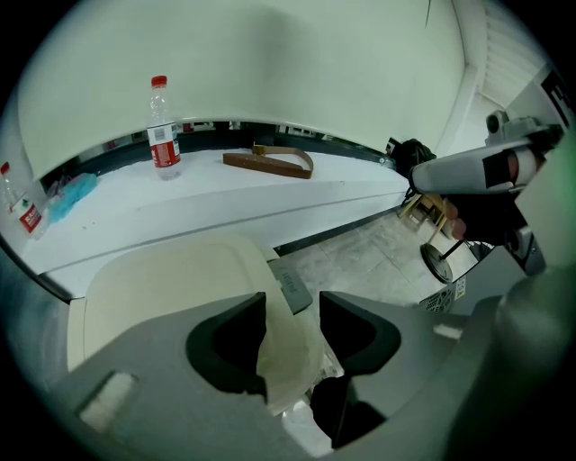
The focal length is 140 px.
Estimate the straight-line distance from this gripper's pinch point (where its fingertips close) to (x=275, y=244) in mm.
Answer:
411

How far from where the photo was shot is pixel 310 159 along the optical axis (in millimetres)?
458

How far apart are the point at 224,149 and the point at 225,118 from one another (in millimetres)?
144

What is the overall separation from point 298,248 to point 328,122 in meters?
0.567

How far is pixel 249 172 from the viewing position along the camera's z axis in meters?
0.335

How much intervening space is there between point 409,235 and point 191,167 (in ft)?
5.109

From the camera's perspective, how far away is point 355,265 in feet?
2.252

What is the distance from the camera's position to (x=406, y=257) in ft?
2.673

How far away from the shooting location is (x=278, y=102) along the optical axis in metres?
0.329

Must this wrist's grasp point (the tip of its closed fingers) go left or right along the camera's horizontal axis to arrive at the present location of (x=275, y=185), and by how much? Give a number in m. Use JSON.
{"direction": "left", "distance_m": 0.042}

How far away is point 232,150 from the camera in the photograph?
1.424 ft

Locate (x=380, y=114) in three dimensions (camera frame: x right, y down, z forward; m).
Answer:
(0.479, -0.603, 0.516)

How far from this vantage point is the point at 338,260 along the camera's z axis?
0.687 metres

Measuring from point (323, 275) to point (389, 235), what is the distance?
0.730 meters

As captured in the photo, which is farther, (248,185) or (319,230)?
(319,230)

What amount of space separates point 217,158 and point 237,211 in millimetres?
212

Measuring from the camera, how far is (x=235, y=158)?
33.6 centimetres

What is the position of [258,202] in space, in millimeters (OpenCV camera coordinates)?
(-77, -64, 326)

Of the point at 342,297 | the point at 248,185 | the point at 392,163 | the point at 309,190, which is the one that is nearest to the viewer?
the point at 342,297

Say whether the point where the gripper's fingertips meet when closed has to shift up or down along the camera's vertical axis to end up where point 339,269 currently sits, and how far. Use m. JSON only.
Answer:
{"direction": "down", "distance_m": 0.159}

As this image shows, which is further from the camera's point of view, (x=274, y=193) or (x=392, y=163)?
(x=392, y=163)

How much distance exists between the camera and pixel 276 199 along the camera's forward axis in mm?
349

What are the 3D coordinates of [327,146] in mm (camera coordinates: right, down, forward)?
(195, -430, 639)

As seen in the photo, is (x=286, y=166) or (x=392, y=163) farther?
(x=392, y=163)

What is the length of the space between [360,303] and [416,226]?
1753mm

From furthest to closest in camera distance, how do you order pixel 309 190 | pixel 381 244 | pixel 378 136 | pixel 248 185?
pixel 381 244 → pixel 378 136 → pixel 309 190 → pixel 248 185

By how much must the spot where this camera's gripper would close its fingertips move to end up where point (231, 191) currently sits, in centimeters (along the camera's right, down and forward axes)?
(-13.1, -13.1, 15.9)
